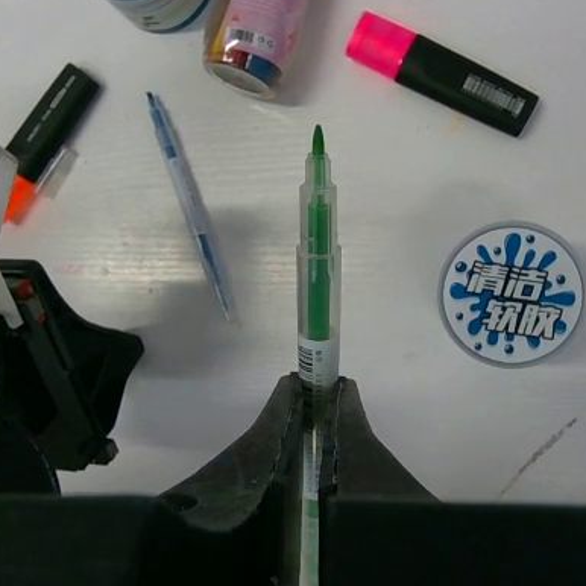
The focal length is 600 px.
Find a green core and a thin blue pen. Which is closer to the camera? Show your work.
Green core: pixel (318, 246), depth ≈ 12.9 cm
Thin blue pen: pixel (192, 207), depth ≈ 34.4 cm
Comparison: 12.9 < 34.4
Closer: green core
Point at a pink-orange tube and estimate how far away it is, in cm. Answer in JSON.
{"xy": [261, 15], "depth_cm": 29.7}
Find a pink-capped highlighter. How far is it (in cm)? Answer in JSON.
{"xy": [445, 78], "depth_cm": 31.0}
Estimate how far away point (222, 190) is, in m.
0.348
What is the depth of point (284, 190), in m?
0.342
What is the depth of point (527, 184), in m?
0.319
